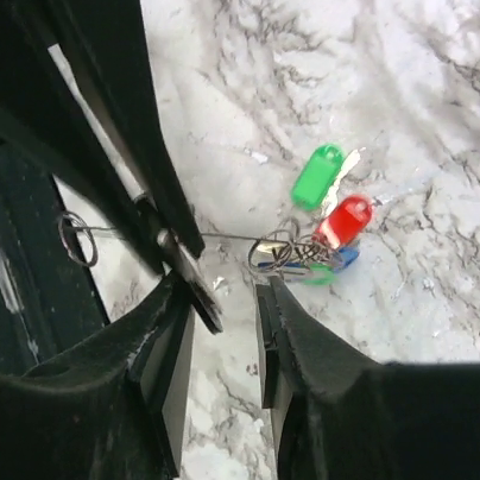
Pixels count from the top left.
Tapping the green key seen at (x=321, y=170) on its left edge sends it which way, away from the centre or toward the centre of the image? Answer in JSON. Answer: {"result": "away from the centre"}
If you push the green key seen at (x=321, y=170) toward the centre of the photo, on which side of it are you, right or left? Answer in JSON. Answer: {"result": "right"}
